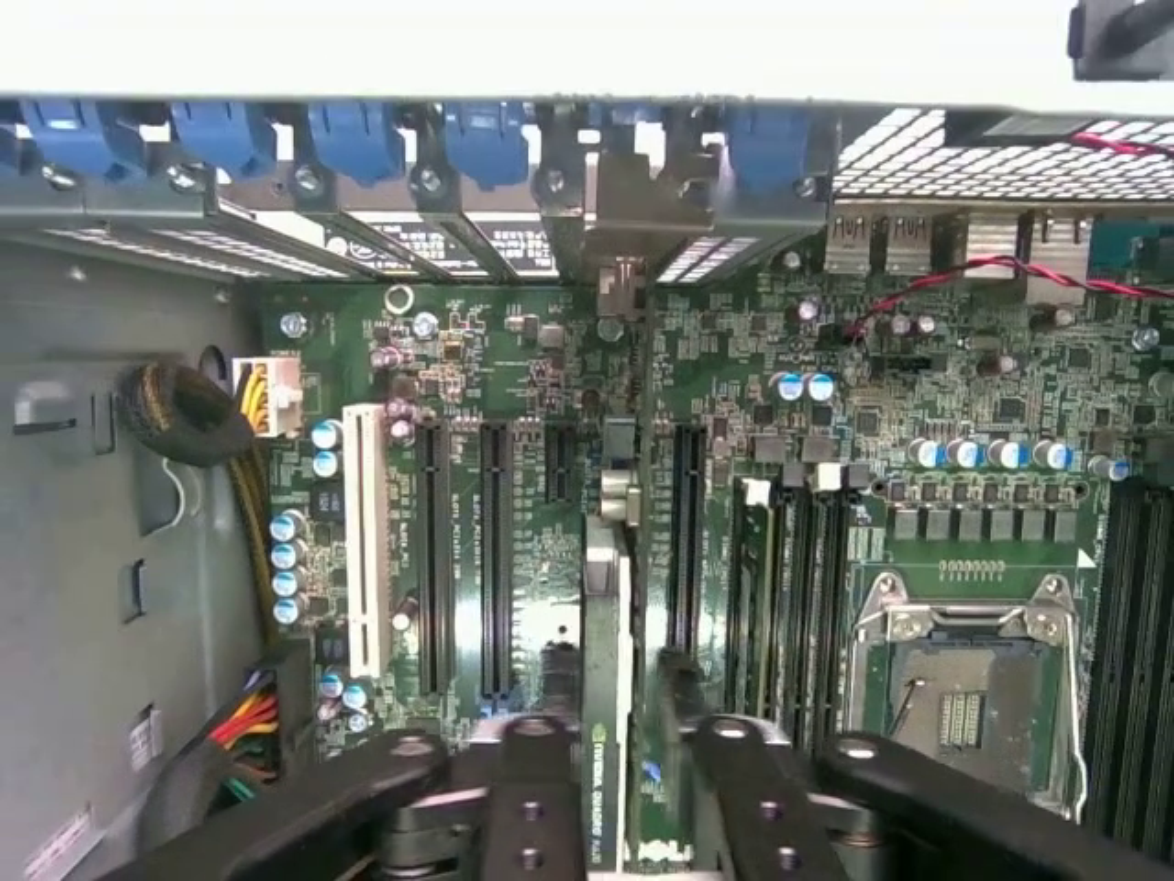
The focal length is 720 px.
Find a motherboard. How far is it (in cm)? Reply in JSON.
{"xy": [793, 485], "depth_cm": 21.7}
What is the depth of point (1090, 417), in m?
0.232
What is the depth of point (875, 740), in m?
0.105
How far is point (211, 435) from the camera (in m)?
0.182
